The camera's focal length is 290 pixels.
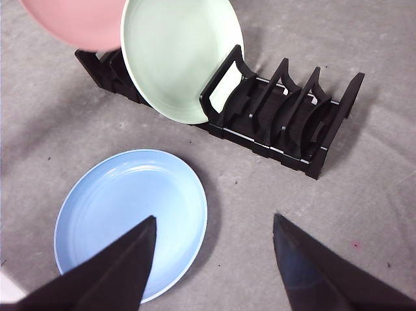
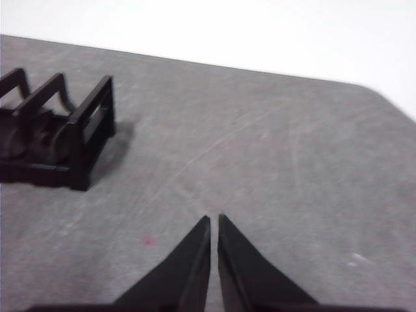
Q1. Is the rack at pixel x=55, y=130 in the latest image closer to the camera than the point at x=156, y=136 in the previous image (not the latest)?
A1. yes

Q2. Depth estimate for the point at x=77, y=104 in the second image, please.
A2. about 17.1 inches

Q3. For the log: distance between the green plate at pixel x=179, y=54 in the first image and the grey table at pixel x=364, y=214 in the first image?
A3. about 12.4 inches

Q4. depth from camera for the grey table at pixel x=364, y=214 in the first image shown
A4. about 13.8 inches

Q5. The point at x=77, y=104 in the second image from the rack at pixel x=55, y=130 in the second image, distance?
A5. about 4.8 inches

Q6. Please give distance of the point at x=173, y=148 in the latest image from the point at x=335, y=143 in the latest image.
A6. about 10.0 inches

